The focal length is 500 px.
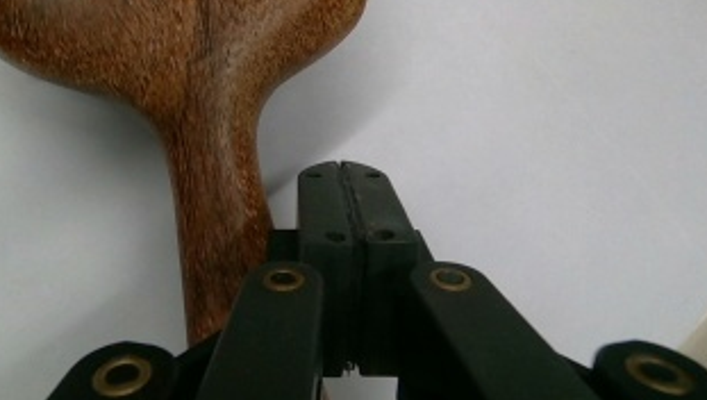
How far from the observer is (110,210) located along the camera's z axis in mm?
107

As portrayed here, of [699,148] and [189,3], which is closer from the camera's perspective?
[189,3]

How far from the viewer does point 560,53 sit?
0.529ft

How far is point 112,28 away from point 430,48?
9.4 cm

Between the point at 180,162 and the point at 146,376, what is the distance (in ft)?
0.133

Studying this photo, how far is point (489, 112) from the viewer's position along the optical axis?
0.146 meters

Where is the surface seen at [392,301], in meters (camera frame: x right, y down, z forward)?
(0.006, 0.016, 0.079)

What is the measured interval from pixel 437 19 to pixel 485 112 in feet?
0.104

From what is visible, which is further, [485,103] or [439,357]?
[485,103]

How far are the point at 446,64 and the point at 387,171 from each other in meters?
0.040

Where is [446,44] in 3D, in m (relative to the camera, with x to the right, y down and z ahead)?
(0.027, -0.046, 0.149)

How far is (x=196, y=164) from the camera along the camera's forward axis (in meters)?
0.085

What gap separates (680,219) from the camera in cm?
15.7

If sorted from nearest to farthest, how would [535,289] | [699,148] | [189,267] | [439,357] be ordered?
[439,357] → [189,267] → [535,289] → [699,148]

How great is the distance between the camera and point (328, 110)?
0.430ft

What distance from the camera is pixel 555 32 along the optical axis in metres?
0.163

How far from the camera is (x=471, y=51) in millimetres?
151

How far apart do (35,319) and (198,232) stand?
0.045 m

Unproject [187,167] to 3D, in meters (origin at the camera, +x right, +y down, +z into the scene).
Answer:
(-0.029, -0.006, 0.085)

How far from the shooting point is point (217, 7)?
0.267 ft

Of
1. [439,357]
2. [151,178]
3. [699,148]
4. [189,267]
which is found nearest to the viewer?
[439,357]

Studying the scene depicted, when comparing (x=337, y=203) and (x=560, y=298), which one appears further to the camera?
(x=560, y=298)

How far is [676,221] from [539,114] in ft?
0.170
